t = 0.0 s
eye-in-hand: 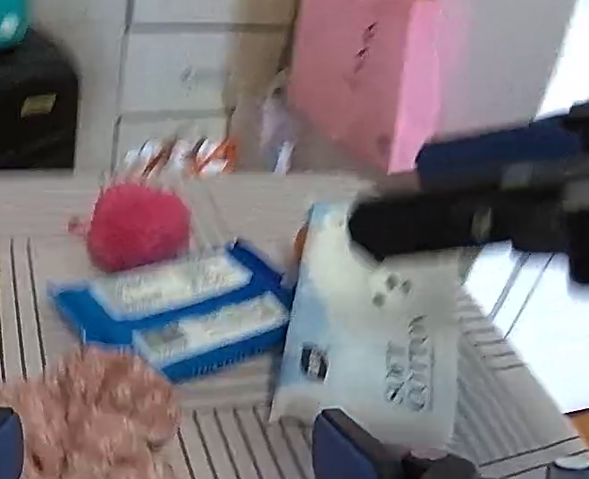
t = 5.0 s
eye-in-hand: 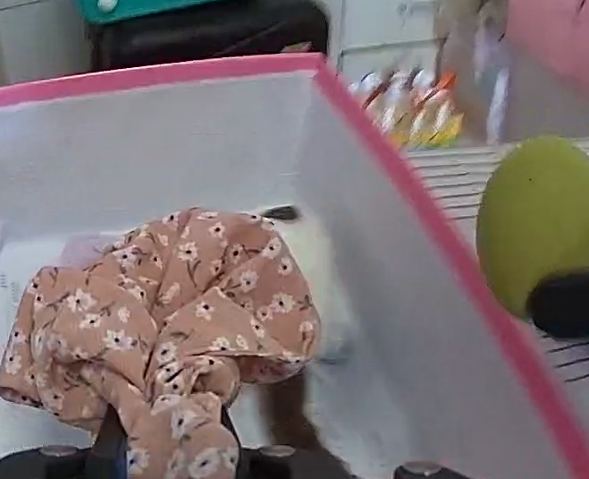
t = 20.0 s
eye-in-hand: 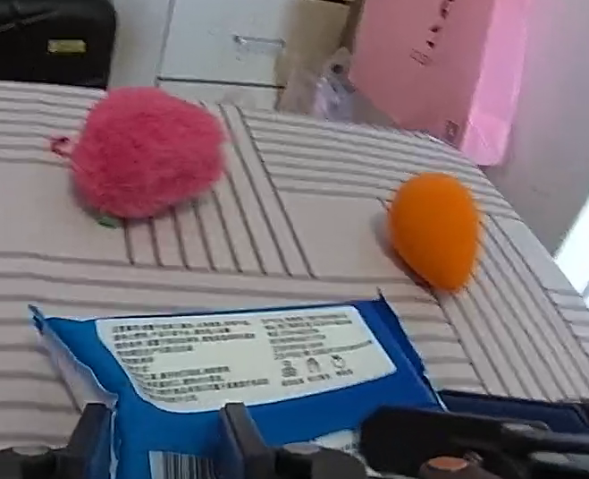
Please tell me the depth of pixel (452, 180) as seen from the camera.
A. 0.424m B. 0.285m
B
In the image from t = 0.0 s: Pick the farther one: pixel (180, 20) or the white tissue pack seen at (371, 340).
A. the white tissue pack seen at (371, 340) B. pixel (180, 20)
B
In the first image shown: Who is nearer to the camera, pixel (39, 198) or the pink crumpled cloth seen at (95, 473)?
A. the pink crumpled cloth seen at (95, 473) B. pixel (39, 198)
A
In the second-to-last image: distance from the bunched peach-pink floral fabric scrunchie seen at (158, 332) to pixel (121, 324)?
0.009m
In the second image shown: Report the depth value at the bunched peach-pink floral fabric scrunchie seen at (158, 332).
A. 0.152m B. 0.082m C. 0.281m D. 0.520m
A
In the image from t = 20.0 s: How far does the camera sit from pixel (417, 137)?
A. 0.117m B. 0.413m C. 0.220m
B
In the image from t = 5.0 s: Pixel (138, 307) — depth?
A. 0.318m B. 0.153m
B
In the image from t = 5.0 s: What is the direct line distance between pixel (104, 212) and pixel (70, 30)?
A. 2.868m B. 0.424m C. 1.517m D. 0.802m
D
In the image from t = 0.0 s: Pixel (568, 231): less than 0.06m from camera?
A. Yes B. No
B
